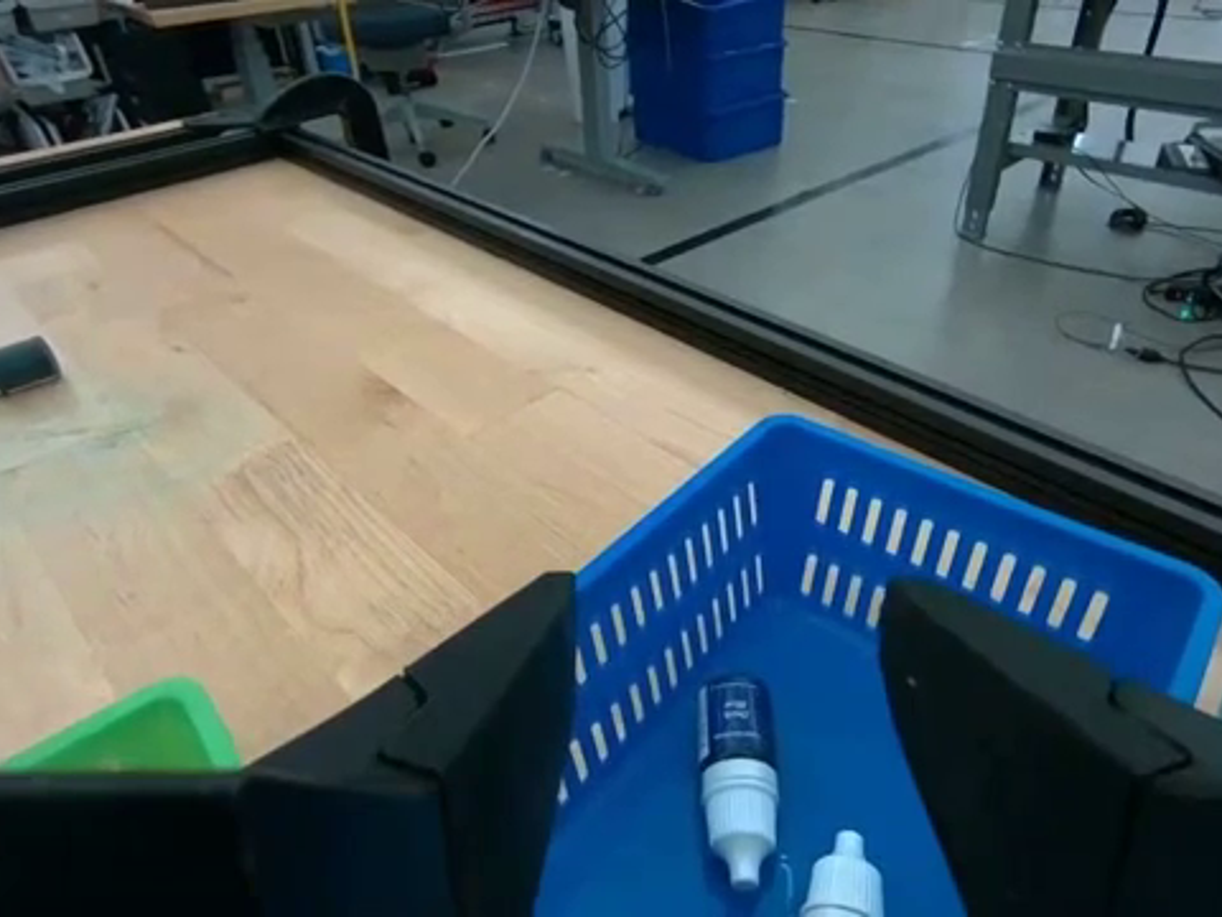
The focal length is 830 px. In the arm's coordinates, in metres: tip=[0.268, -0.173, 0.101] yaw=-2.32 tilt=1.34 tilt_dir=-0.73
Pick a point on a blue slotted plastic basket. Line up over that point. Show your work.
Blue slotted plastic basket: pixel (846, 668)
Spot straight below the gripper: below the image
Offset right in the image ≈ 0.037 m
Offset up in the image ≈ 0.076 m
Image right, in the arm's axes = (cos(yaw), sin(yaw)) = (cos(-2.32), sin(-2.32)) = (-0.681, -0.732)
Image up, in the arm's axes = (-sin(yaw), cos(yaw)) = (0.732, -0.681)
Move = offset right × image right + offset up × image up = 0.037 × (-0.681, -0.732) + 0.076 × (0.732, -0.681) = (0.030, -0.079) m
New position = tip + move = (0.268, -0.173) + (0.030, -0.079) = (0.298, -0.252) m
Distance to move = √(0.030² + (-0.079)²) = 0.085 m
Lined up to begin with (within 0.02 m)? 0.085 ≥ 0.02, so no
